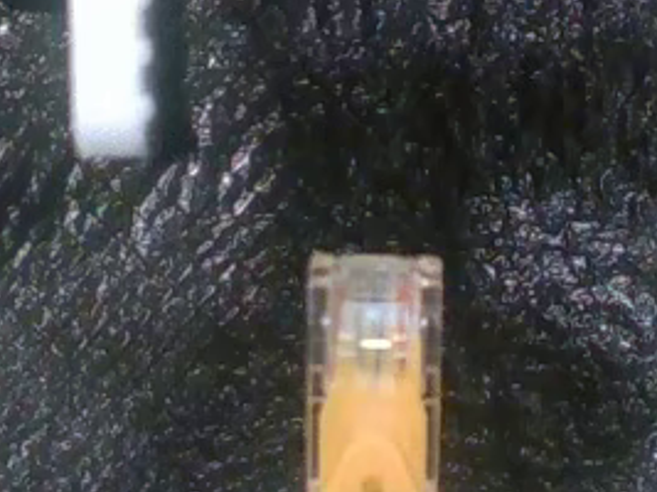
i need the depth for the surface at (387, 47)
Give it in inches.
~16.6 in
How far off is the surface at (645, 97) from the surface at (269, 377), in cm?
~13.0 cm
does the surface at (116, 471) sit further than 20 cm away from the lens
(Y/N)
Y
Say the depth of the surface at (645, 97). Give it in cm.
~41.1 cm
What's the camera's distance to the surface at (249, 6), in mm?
~427 mm
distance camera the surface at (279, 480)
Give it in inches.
~16.3 in
